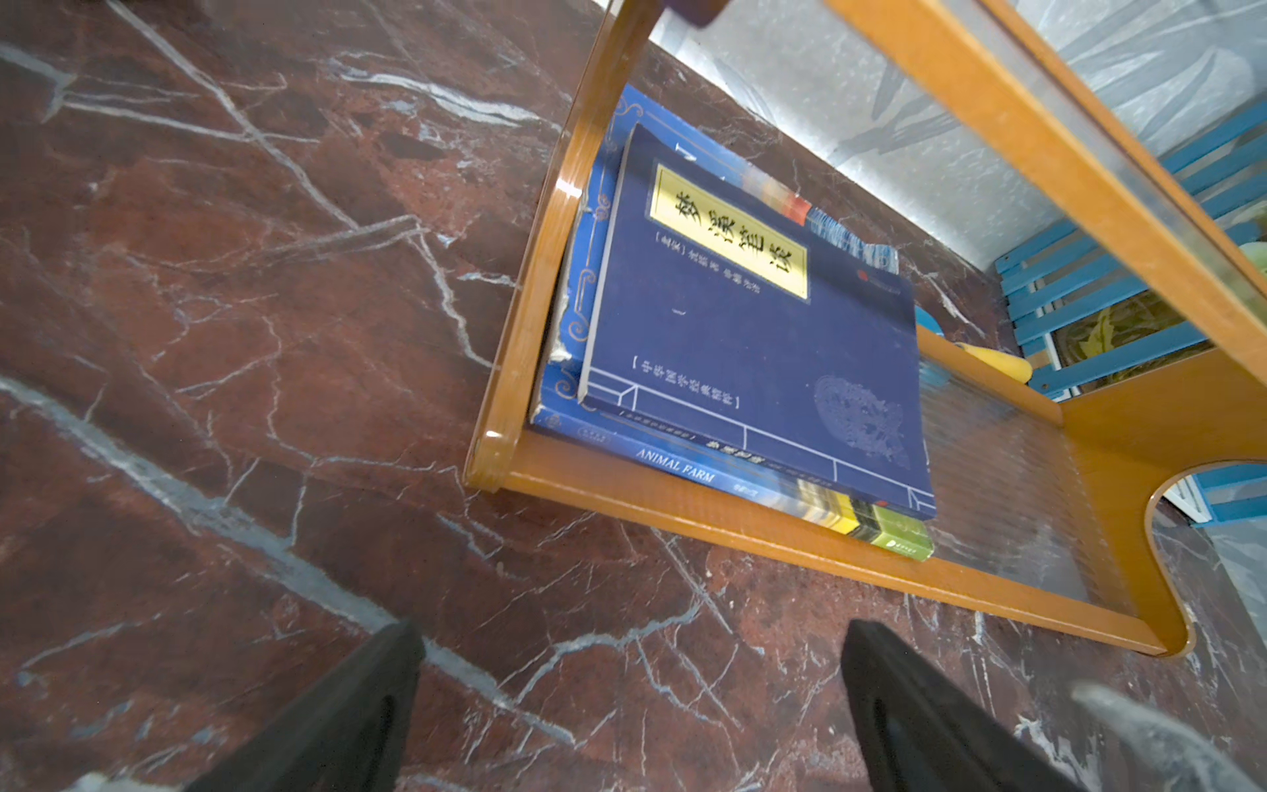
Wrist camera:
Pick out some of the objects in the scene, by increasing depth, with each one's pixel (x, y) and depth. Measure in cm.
1. blue paperback book: [555, 409], 15.3 cm
2. blue paperback book: [569, 332], 15.8 cm
3. dark blue book: [722, 322], 18.7 cm
4. yellow object: [1019, 369], 39.9 cm

